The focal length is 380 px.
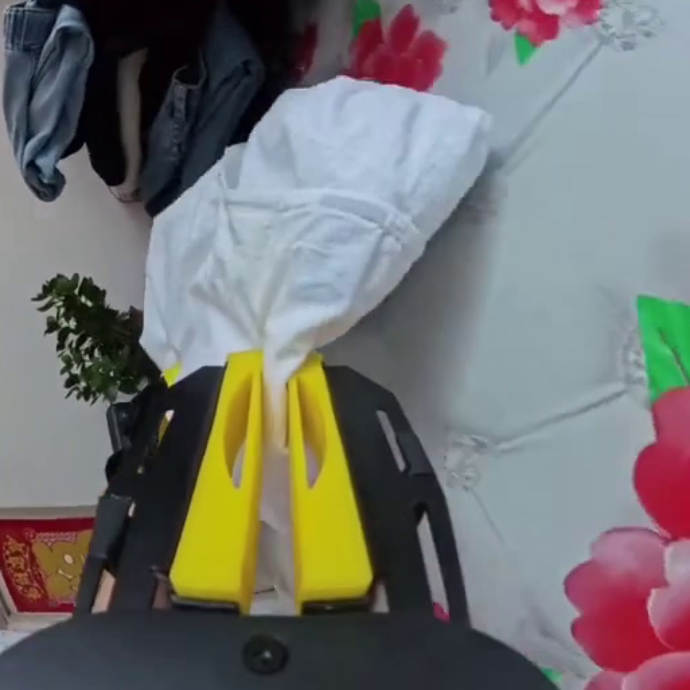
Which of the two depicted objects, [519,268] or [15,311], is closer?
[519,268]

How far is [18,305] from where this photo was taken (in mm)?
1064

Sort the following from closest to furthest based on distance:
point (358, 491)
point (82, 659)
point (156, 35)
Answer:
point (82, 659)
point (358, 491)
point (156, 35)

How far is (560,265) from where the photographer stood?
13.6 centimetres

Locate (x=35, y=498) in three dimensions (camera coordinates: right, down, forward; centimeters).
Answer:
(-128.3, 66.1, 115.7)

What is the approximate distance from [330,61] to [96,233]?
1266 millimetres

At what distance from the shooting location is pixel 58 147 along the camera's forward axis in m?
0.355

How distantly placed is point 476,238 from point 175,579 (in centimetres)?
17.5

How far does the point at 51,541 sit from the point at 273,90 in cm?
203.8

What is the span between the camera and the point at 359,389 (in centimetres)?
10.3

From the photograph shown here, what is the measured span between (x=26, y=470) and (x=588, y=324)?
177.9cm

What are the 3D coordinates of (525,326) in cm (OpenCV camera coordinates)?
(7.5, -0.8, 15.1)

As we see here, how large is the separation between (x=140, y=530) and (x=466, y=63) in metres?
0.246

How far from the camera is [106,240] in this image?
1197 millimetres

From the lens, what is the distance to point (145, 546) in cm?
5.7

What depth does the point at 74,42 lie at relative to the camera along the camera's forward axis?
0.884 feet

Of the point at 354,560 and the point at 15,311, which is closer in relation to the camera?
the point at 354,560

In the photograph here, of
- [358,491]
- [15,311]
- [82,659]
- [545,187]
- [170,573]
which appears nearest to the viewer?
[82,659]

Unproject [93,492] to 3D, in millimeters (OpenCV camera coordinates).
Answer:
(-1051, 642, 1295)

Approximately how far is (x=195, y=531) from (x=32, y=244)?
1569mm

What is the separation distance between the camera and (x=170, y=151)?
0.426m

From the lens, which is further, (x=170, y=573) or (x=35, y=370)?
(x=35, y=370)

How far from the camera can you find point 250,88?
36.1 cm
